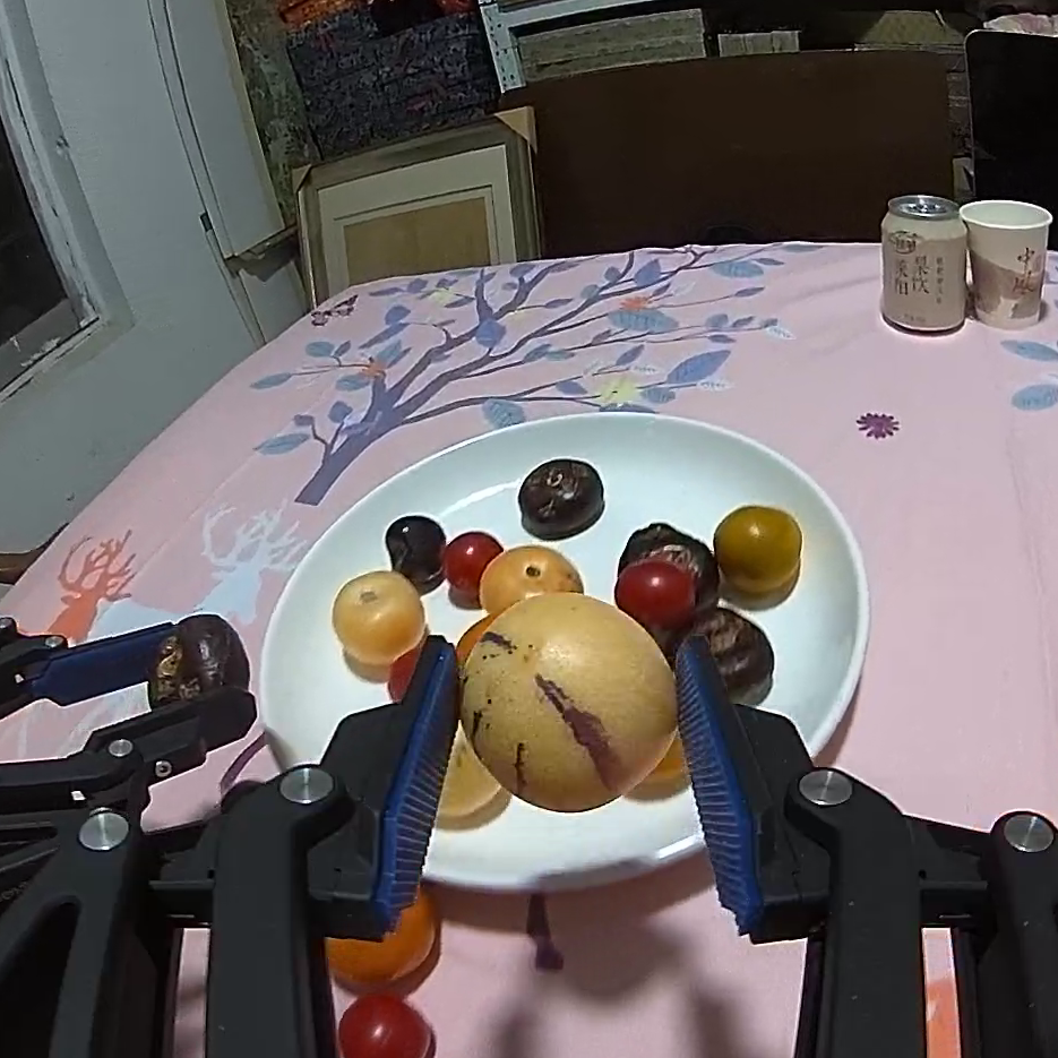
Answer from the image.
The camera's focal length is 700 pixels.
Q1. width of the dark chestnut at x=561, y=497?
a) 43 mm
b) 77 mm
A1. a)

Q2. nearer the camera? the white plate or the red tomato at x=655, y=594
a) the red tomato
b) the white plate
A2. a)

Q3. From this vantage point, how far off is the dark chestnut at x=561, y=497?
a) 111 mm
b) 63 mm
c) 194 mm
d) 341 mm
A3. d)

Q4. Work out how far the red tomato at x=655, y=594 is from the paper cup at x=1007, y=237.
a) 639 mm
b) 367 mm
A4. b)

